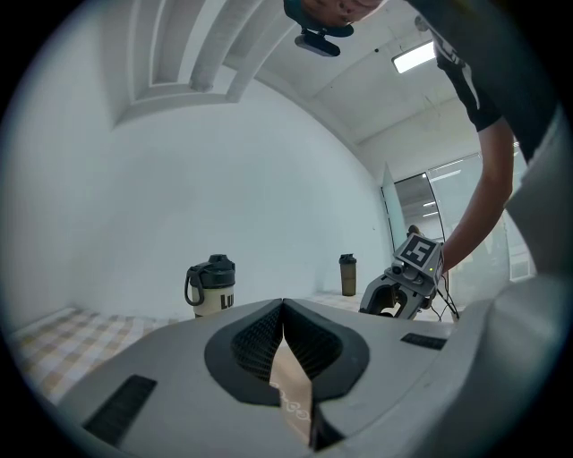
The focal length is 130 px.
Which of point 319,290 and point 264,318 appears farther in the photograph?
point 319,290

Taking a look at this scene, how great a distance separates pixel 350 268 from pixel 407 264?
48.6 centimetres

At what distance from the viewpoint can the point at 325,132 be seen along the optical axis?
1.431 m

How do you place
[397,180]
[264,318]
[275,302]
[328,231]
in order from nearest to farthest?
[264,318], [275,302], [328,231], [397,180]

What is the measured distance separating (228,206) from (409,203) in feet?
12.145

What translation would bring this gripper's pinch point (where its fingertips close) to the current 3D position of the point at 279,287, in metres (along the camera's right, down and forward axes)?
(-0.040, 0.221, 0.486)

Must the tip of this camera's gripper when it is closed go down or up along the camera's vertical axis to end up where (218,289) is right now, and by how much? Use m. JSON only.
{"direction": "down", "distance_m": 0.053}

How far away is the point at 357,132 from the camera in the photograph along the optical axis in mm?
2376

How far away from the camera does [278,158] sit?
775 mm

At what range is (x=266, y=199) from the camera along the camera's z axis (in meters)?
0.653

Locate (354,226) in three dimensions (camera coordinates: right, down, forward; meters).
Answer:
(0.660, -0.019, 1.245)

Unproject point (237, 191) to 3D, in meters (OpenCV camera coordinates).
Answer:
(-0.216, -0.162, 0.564)

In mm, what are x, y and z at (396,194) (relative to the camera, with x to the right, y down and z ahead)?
(1800, -564, 1836)

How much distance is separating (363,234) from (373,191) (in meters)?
1.284

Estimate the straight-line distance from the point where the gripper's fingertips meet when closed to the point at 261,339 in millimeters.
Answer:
50

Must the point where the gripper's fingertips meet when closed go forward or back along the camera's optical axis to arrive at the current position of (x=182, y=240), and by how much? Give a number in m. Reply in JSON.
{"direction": "forward", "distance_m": 0.286}

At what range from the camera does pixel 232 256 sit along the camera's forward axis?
49.7 cm

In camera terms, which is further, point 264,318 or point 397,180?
point 397,180

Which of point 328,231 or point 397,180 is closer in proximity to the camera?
point 328,231

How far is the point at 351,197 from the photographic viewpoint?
137.2cm

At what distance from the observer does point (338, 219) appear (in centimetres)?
107.6

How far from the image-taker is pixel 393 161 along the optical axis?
2.269m

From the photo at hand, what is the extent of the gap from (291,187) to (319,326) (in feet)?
2.584

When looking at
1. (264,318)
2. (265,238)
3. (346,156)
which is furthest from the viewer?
(346,156)

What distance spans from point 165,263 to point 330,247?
90.7cm

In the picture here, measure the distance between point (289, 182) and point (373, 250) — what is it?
1.397 metres

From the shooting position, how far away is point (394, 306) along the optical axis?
0.758ft
